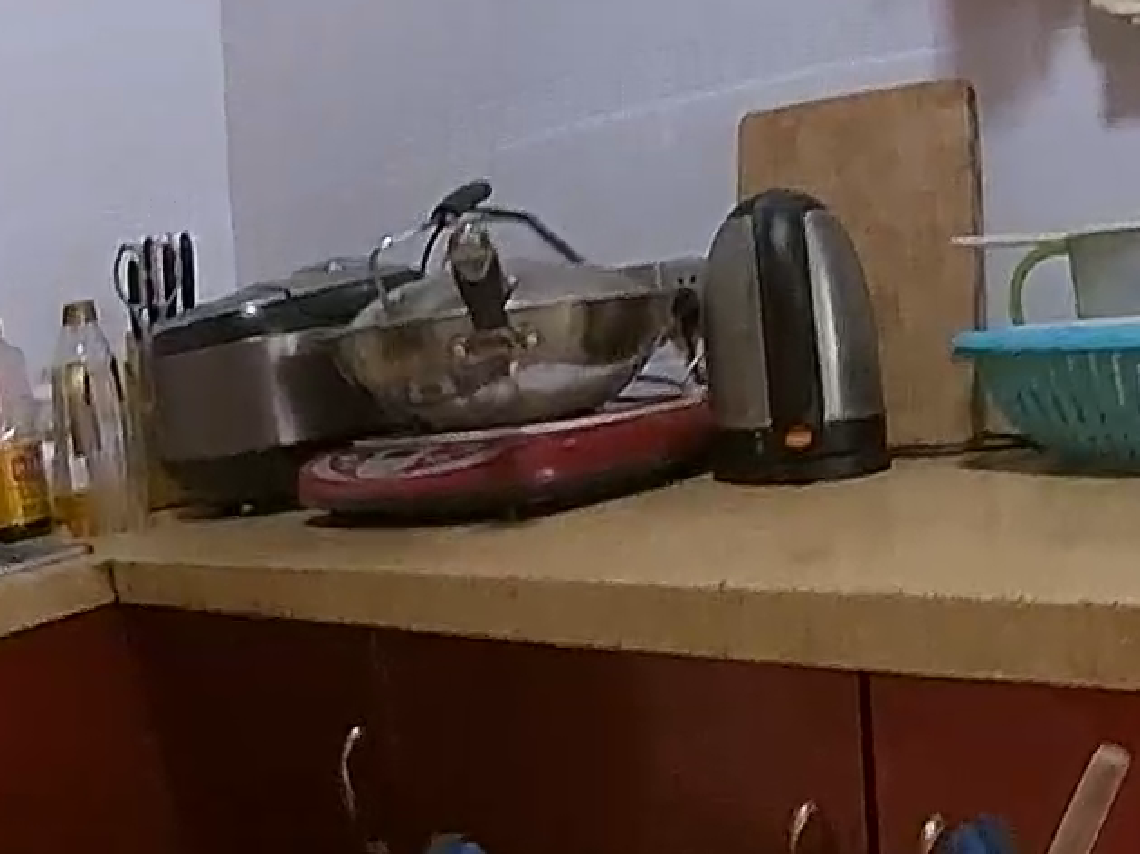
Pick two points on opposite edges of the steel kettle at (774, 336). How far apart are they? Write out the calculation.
Real span ≈ 13.5 cm
Endpoints: (705, 340), (875, 331)
Span in the image = √((875 − 705)² + (340 − 331)²) = 170 px
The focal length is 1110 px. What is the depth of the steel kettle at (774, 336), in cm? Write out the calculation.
Distance from the camera = focal length × real span / span in the image = 1110 × 13.5 / 170 = 88.1 cm
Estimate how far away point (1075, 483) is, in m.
0.75
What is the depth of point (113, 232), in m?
1.42
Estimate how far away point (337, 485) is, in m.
0.88
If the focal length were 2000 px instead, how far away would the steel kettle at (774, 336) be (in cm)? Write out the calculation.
Distance from the camera = focal length × real span / span in the image = 2000 × 13.5 / 170 = 158.8 cm
